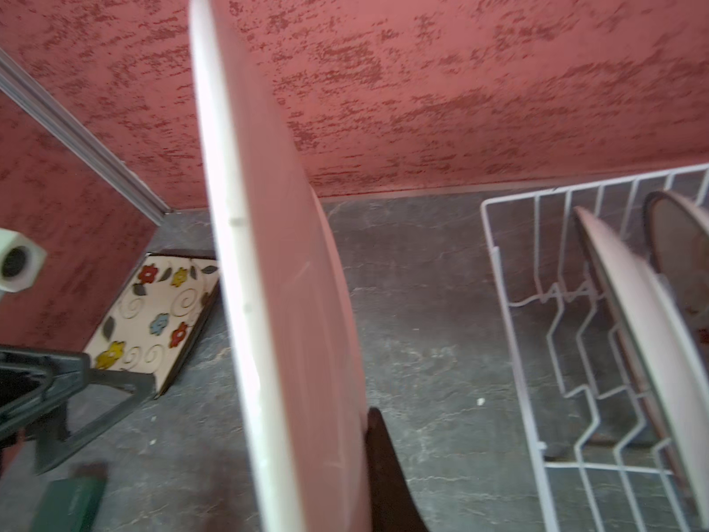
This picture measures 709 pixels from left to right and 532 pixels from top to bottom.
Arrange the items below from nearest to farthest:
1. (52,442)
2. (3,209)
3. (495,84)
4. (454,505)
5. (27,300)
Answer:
(52,442) < (454,505) < (495,84) < (3,209) < (27,300)

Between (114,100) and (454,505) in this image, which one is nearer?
(454,505)

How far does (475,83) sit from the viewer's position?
1.168 feet

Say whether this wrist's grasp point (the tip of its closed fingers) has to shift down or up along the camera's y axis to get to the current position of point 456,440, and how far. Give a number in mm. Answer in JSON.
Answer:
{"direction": "down", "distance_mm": 114}

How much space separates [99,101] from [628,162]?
81.2cm

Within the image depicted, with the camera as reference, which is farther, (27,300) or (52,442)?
(27,300)

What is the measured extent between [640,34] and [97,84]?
707 millimetres

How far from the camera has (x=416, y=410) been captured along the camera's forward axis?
328mm

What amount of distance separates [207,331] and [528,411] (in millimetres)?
439

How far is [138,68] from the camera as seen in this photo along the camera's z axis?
420mm

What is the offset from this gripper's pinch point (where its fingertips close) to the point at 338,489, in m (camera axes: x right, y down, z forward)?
(0.001, -0.009, -0.039)

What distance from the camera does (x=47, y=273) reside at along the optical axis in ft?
1.704

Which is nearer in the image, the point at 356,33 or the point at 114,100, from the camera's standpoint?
the point at 356,33

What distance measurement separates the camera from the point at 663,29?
289 mm

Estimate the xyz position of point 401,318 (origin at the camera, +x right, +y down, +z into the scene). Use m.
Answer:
(0.060, 0.062, 0.386)

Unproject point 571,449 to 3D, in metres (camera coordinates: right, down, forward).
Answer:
(0.194, 0.154, 0.277)

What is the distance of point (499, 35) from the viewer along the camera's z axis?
0.312 meters

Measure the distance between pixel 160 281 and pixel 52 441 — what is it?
373 mm

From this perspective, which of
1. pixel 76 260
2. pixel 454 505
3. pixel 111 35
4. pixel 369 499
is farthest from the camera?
pixel 76 260

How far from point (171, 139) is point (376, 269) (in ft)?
1.415

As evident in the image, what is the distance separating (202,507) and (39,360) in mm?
300

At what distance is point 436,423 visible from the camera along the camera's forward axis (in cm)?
31.7

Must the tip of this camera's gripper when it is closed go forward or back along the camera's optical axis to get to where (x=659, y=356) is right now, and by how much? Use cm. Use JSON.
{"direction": "forward", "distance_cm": 5.3}

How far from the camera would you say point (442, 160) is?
17.95 inches

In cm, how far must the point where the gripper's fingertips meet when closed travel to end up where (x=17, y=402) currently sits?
14.1

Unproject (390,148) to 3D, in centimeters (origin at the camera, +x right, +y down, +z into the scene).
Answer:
(5.3, -16.8, 45.3)

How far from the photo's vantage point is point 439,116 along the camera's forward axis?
0.398 meters
